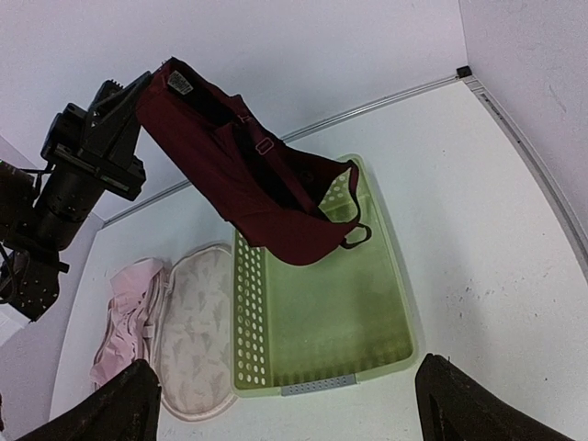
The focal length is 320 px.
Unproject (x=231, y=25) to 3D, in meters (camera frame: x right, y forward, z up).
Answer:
(-0.103, 0.503, 0.364)

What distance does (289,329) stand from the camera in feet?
1.38

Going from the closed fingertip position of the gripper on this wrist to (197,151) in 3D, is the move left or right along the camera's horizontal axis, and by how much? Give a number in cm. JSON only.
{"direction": "left", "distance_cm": 7.1}

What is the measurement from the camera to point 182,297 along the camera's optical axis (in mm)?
555

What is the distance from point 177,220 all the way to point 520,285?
26.47 inches

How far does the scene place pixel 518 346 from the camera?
26.5cm

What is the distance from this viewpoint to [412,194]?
1.465 feet

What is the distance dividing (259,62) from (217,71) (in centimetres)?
8.8

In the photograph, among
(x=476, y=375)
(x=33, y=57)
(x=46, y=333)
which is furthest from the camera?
(x=46, y=333)

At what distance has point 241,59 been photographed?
0.56m

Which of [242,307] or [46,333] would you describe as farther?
[46,333]

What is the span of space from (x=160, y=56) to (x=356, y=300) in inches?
22.65

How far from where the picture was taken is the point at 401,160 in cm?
49.0

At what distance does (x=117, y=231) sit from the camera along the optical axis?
2.748ft

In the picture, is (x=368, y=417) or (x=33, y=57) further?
(x=33, y=57)

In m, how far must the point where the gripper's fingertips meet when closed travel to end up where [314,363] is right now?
0.31

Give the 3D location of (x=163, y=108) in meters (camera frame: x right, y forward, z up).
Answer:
(-0.093, 0.213, 0.084)

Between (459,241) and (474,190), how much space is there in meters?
0.09

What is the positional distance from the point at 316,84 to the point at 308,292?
422 mm

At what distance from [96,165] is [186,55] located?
428 millimetres

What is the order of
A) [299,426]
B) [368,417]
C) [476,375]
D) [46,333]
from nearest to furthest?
[476,375], [368,417], [299,426], [46,333]

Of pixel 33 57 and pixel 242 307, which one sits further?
pixel 33 57

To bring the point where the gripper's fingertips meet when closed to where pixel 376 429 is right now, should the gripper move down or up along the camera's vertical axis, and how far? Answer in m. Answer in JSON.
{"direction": "down", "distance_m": 0.184}

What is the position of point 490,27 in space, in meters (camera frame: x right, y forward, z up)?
(0.334, 0.377, 0.320)

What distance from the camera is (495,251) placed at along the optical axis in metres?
0.34

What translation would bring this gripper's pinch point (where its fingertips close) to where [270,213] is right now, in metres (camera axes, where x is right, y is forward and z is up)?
(-0.016, 0.190, 0.058)

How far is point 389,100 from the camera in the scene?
60.9 centimetres
